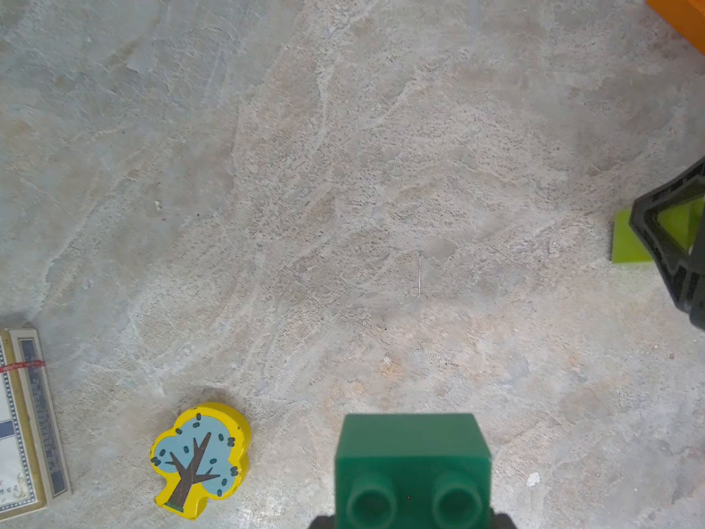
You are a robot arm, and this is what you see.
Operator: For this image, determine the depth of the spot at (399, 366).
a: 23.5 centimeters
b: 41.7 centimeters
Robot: a
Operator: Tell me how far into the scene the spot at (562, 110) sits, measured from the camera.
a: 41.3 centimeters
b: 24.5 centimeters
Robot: b
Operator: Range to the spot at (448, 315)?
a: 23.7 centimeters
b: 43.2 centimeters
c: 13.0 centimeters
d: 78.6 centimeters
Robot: a
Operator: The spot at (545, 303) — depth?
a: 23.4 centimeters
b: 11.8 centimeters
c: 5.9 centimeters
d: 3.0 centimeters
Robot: a
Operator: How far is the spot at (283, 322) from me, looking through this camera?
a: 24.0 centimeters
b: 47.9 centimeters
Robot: a
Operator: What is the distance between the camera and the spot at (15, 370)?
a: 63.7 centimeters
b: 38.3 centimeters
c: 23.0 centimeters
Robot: c
